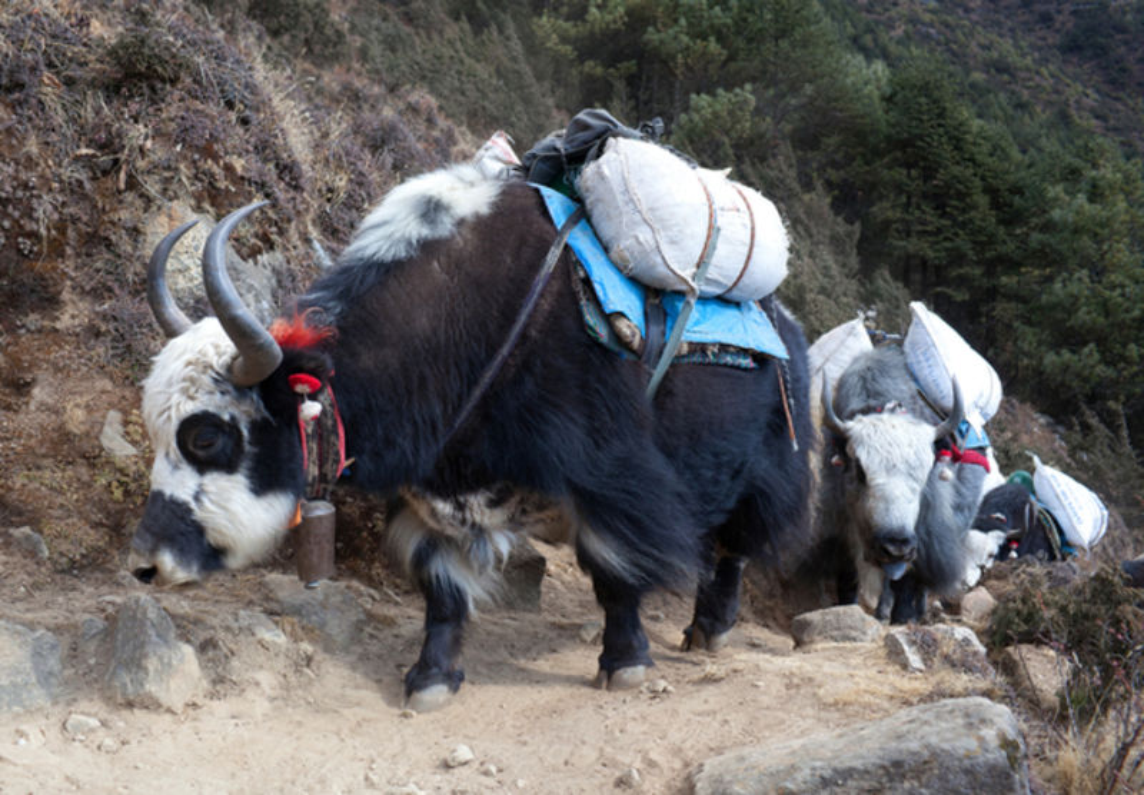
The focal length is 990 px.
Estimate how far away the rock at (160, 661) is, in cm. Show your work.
Edges: (149, 595), (149, 708)
True span ≈ 30.5 cm
Span in pixels = 708 − 595 = 113 px
Depth = focal length × true span / span in pixels = 990 × 30.5 / 113 = 267.2 cm
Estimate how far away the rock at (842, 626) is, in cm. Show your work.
Edges: (789, 630), (881, 624)
True span ≈ 35.0 cm
Span in pixels = √((881 − 789)² + (630 − 624)²) = 92 px
Depth = focal length × true span / span in pixels = 990 × 35.0 / 92 = 376.6 cm
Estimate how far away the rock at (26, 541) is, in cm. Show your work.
Edges: (9, 529), (48, 557)
True span ≈ 15.9 cm
Span in pixels = √((48 − 9)² + (557 − 529)²) = 48 px
Depth = focal length × true span / span in pixels = 990 × 15.9 / 48 = 327.9 cm
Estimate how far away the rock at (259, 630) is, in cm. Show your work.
Edges: (238, 610), (286, 645)
True span ≈ 18.2 cm
Span in pixels = √((286 − 238)² + (645 − 610)²) = 59 px
Depth = focal length × true span / span in pixels = 990 × 18.2 / 59 = 305.4 cm
